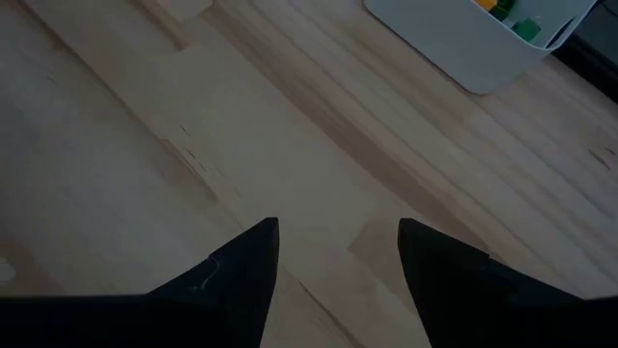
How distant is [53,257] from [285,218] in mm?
177

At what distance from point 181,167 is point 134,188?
0.04m

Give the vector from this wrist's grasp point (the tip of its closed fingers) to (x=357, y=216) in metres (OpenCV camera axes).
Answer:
(0.029, 0.016, 0.166)

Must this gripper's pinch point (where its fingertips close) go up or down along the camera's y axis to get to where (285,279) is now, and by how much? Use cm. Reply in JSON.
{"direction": "down", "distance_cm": 6.4}

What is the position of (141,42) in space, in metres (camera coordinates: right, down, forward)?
(-0.166, -0.130, 0.302)

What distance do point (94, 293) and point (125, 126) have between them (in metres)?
0.14

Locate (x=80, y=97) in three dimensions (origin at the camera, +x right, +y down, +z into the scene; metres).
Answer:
(-0.206, -0.070, 0.276)

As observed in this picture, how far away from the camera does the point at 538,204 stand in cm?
30.2

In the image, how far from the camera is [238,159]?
27.7 cm

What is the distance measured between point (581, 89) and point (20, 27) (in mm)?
586

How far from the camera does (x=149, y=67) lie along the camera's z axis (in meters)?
0.29

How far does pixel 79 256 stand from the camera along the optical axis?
0.775 ft

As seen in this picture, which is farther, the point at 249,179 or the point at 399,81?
the point at 399,81

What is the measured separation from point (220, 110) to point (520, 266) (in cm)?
30.7

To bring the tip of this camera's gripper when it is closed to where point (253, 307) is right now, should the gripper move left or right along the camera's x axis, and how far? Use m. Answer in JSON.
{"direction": "left", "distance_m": 0.025}

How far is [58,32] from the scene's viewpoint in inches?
11.54

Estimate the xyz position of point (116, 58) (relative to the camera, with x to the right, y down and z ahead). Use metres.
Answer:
(-0.185, -0.111, 0.292)

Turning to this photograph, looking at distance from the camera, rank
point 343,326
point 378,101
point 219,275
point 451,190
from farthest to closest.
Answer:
point 378,101
point 451,190
point 343,326
point 219,275

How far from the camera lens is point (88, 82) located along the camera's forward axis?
11.07 inches

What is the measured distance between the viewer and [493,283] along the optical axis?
62 mm

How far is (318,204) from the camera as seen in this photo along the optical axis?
0.896 feet

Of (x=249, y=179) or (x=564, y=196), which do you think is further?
(x=564, y=196)

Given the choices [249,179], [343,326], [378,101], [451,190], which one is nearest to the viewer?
[343,326]

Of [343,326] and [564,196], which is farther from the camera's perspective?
[564,196]

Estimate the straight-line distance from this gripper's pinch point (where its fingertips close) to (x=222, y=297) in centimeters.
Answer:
5.8

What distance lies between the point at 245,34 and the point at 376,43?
0.14 meters

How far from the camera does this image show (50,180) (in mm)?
251
